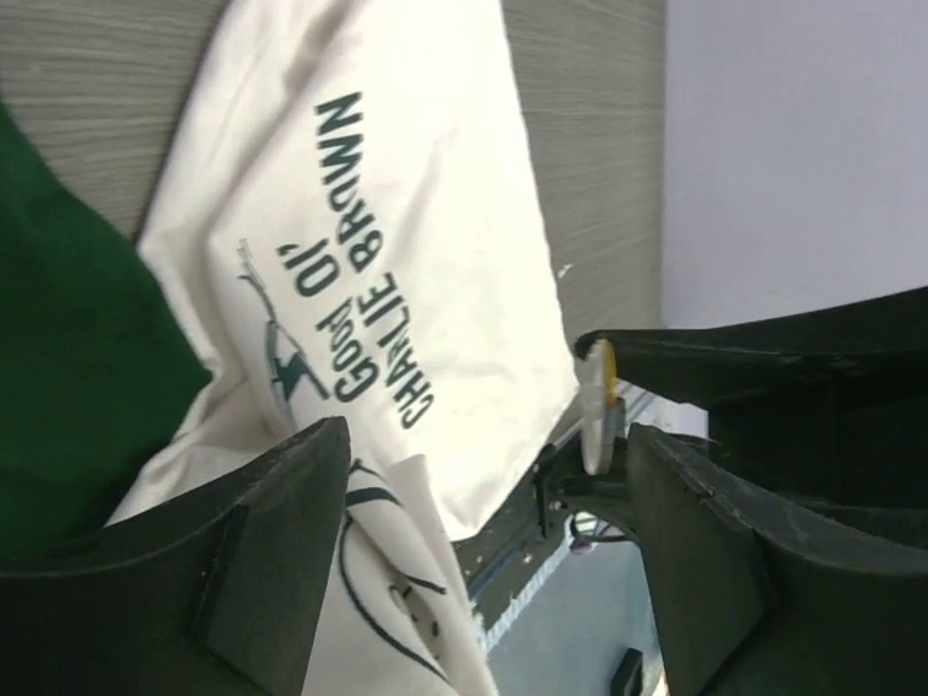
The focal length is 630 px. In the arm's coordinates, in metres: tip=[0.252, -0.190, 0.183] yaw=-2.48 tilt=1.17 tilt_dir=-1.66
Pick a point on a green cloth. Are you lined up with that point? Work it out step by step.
Green cloth: at (45, 376)
Going straight down, the gripper lands at: (133, 369)
Offset right in the picture ≈ -0.025 m
Offset up in the picture ≈ 0.000 m
Picture right, in the arm's axes = (cos(yaw), sin(yaw)) = (cos(-2.48), sin(-2.48)) = (-0.789, -0.614)
Picture up, in the arm's axes = (-sin(yaw), cos(yaw)) = (0.614, -0.789)
Move = offset right * picture right + offset up * picture up = -0.025 * (-0.789, -0.614) + 0.000 * (0.614, -0.789) = (0.020, 0.015) m
Goal = tip + move = (0.252, -0.190) + (0.020, 0.015) = (0.272, -0.175) m
Distance to move = sqrt(0.020^2 + 0.015^2) = 0.025 m
Lined up (within 0.02 m)? 0.025 >= 0.02, so no
